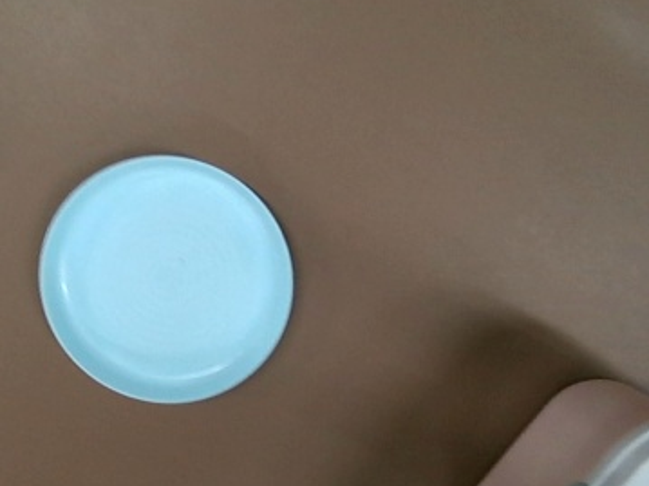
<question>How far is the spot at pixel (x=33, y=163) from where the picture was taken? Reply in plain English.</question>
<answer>0.505 m or so.</answer>
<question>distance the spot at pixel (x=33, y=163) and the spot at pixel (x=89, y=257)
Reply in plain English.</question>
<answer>Around 0.081 m, point to point.</answer>
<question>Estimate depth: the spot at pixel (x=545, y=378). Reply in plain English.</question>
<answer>Depth: 0.573 m.</answer>
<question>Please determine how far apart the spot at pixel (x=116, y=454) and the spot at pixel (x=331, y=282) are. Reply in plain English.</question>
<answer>~0.224 m</answer>
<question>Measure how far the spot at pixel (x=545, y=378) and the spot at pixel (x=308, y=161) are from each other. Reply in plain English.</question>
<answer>Around 0.257 m, point to point.</answer>
